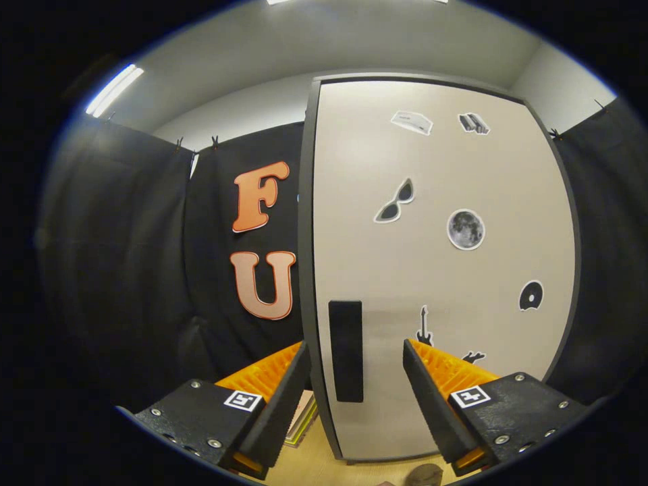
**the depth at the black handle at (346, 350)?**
About 0.197 meters.

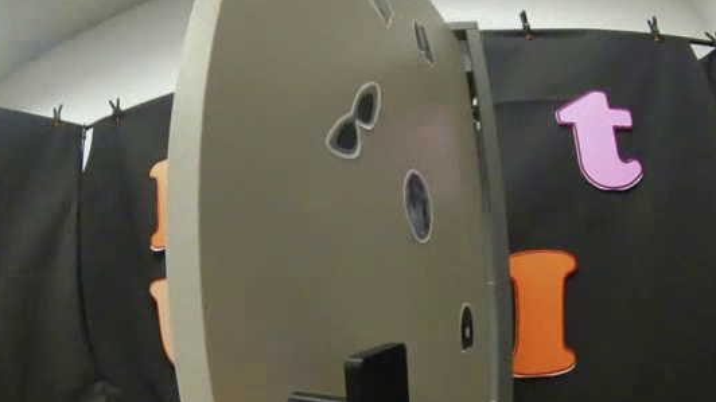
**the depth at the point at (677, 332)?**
About 0.705 meters.

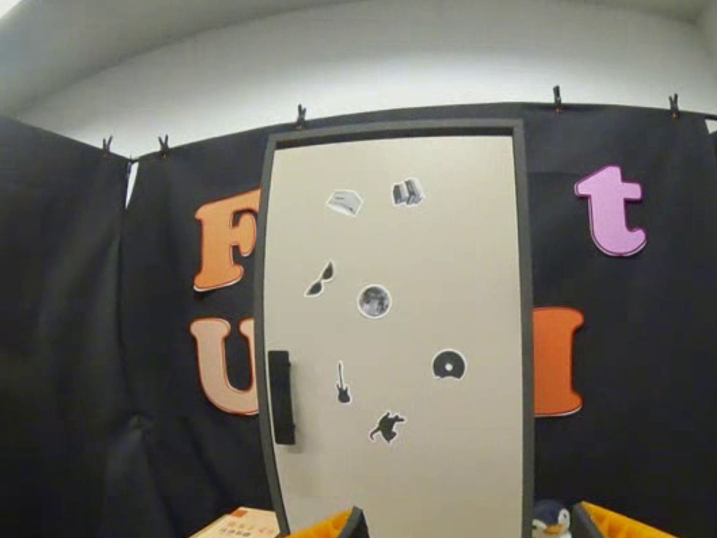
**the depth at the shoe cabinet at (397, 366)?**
About 0.463 meters.

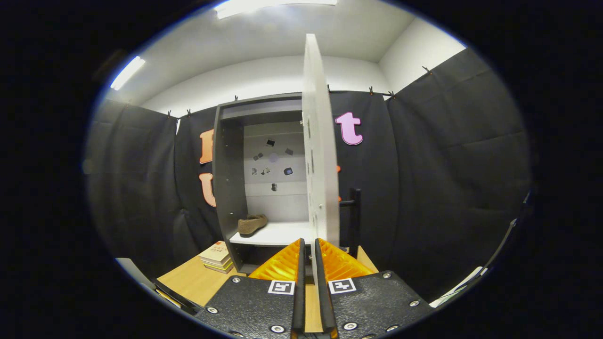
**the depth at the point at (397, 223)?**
About 0.959 meters.

